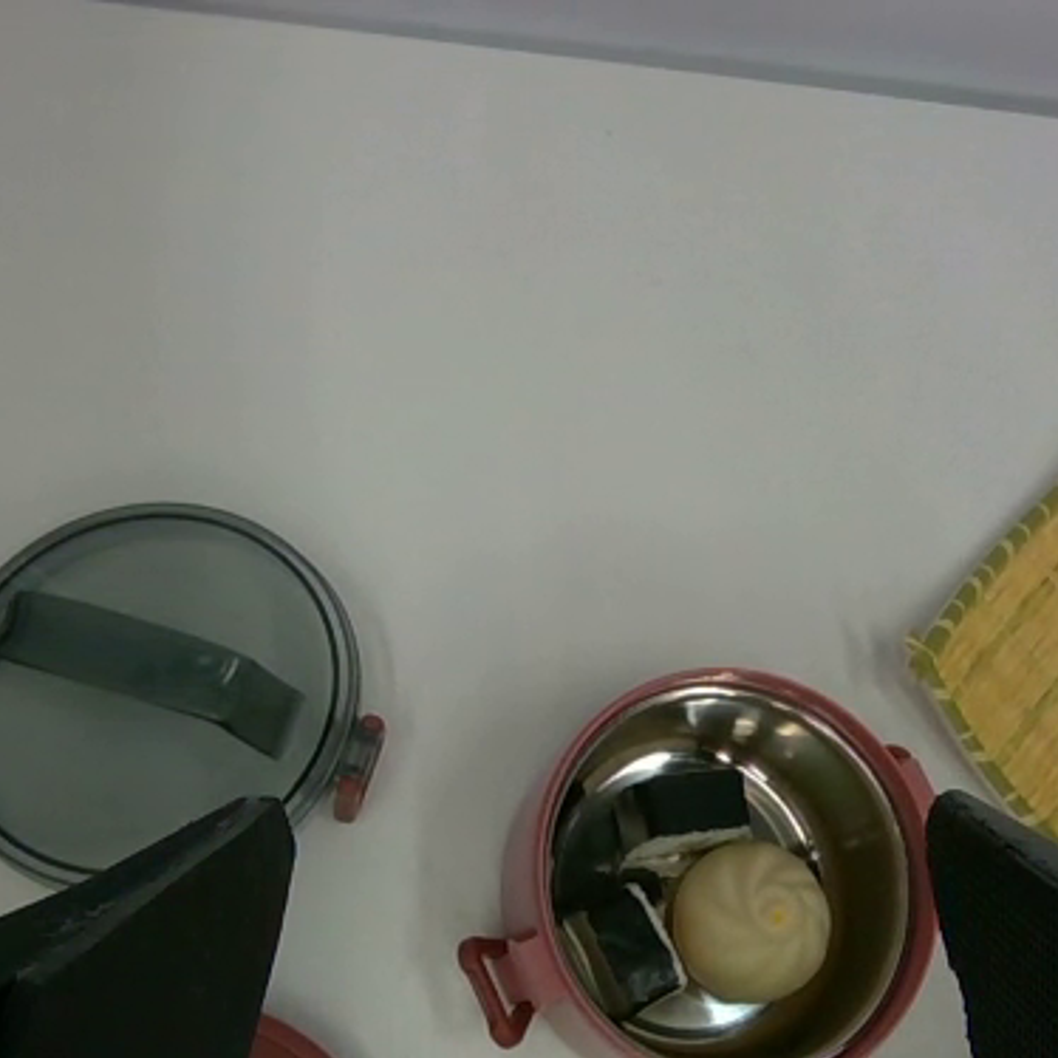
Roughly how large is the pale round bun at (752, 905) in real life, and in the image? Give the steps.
Real span ≈ 5.5 cm
Endpoints: (752, 844), (752, 1000)
Span in pixels = 1000 - 844 = 156 px
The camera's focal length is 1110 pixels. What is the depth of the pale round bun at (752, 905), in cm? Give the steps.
Depth = focal length × real span / span in pixels = 1110 × 5.5 / 156 = 39.1 cm
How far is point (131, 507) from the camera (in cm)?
40.0
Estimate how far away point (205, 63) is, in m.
0.488
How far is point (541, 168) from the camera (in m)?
0.516
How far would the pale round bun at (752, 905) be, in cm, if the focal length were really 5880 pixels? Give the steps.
Depth = focal length × real span / span in pixels = 5880 × 5.5 / 156 = 207.3 cm
